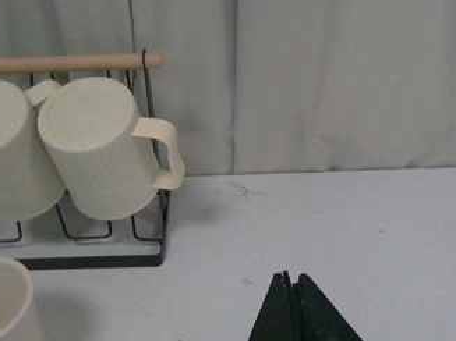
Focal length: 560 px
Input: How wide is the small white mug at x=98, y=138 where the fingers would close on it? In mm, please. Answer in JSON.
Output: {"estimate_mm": 85}
